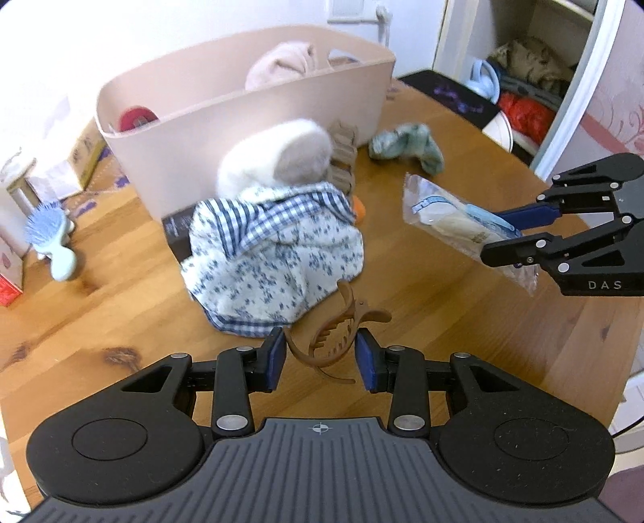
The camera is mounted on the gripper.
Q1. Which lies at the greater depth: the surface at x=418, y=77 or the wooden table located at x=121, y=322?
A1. surface at x=418, y=77

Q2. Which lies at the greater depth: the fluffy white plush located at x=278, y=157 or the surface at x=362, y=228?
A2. surface at x=362, y=228

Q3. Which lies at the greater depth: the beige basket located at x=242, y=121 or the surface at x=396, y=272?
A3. surface at x=396, y=272

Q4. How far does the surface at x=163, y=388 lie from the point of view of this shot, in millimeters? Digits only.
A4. 70

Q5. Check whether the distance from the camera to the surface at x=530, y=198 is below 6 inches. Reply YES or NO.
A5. NO

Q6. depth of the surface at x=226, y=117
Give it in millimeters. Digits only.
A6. 193

